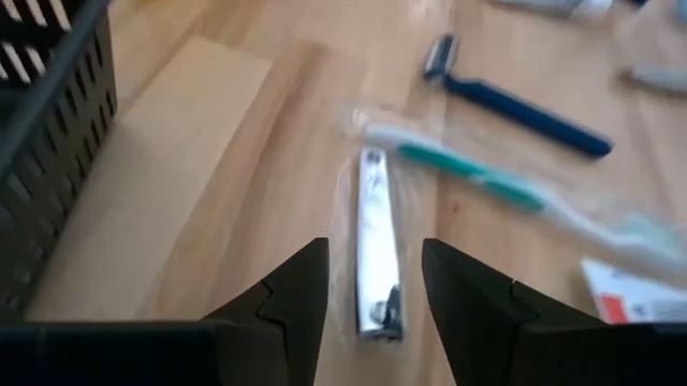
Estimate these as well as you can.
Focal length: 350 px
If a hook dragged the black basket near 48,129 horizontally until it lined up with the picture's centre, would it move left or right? right
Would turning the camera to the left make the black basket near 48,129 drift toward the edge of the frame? no
